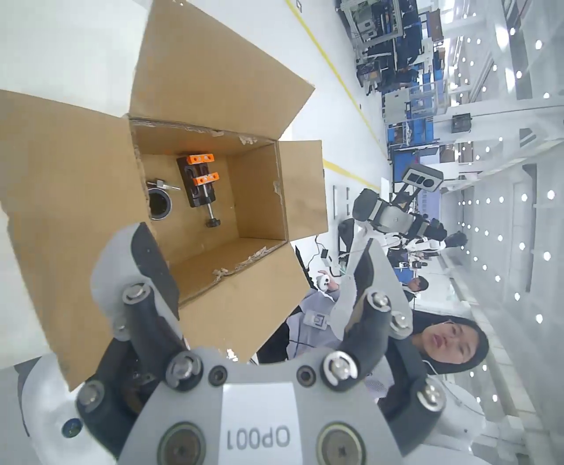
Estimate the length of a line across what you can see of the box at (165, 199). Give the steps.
Physical size: about 31.3 cm
Endpoints: (141, 49), (188, 342)
Size in the image = sqrt((188 - 141)^2 + (342 - 49)^2) = 297 px
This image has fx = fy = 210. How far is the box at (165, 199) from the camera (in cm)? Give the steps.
Depth = focal length * physical size / size in the image = 210 * 31.3 / 297 = 22.1 cm
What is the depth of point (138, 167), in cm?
22.6
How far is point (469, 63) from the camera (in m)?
4.83
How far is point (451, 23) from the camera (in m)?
4.46
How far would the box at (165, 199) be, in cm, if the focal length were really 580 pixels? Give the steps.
Depth = focal length * physical size / size in the image = 580 * 31.3 / 297 = 61.1 cm
